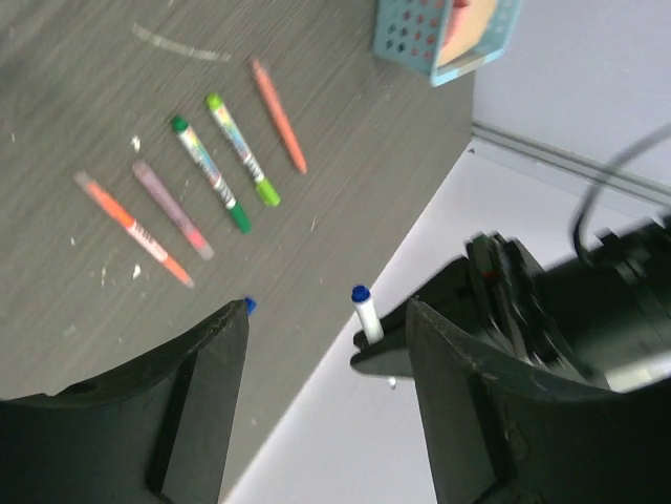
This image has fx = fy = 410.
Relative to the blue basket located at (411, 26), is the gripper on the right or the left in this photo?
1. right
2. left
2. left
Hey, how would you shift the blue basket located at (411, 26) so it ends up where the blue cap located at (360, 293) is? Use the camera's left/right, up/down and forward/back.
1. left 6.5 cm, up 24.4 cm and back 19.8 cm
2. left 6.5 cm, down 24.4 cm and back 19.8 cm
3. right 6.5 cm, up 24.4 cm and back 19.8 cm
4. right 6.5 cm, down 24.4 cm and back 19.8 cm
2. left 6.5 cm, down 24.4 cm and back 19.8 cm
